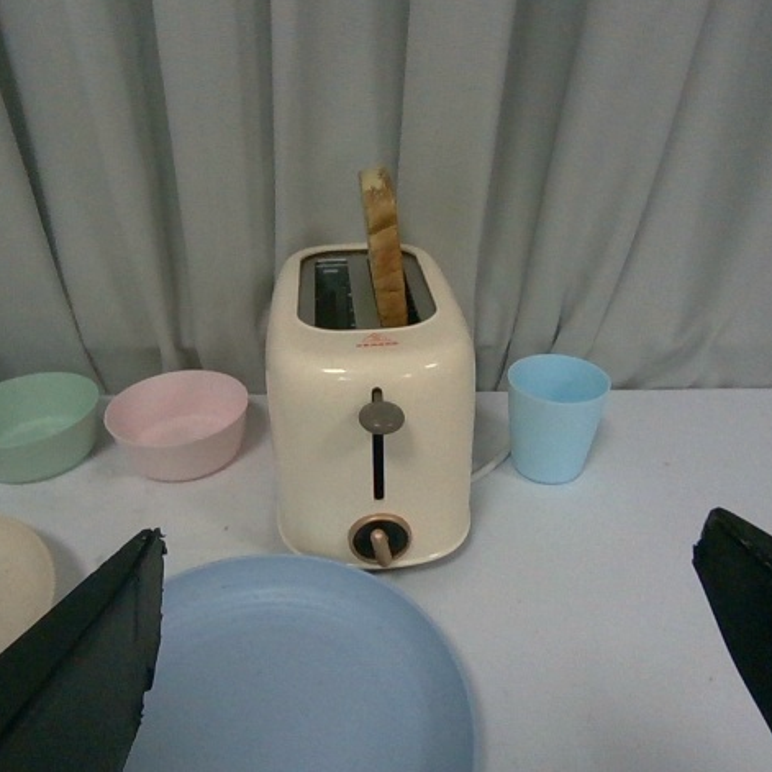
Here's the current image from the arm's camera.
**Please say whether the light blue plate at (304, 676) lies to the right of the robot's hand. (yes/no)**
No

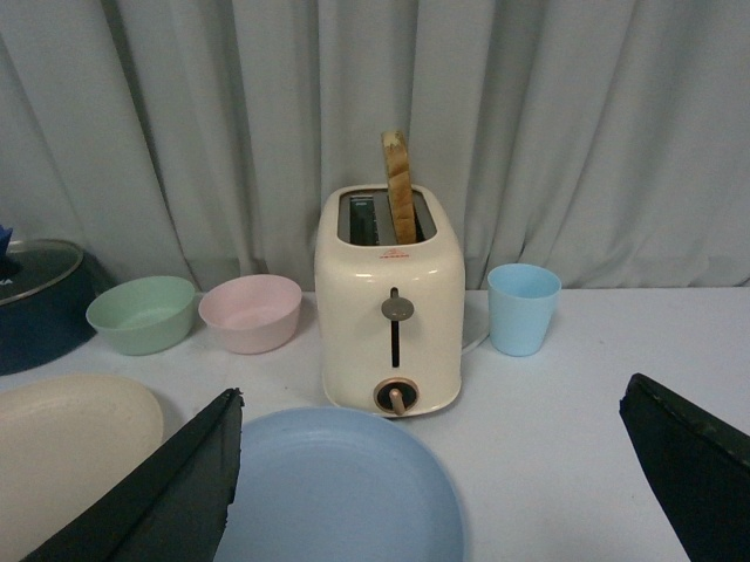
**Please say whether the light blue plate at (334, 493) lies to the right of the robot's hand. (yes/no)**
No

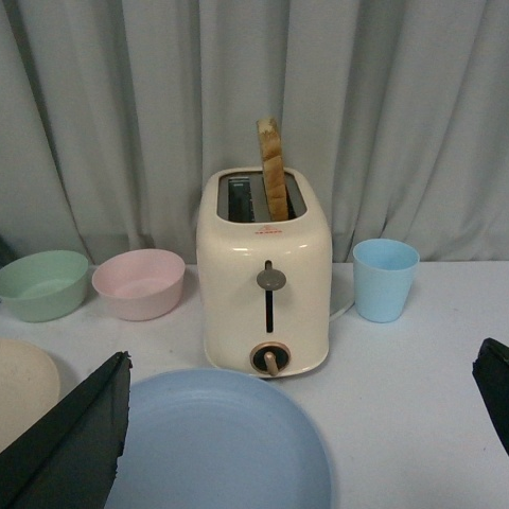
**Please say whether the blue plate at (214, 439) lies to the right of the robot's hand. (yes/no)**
No

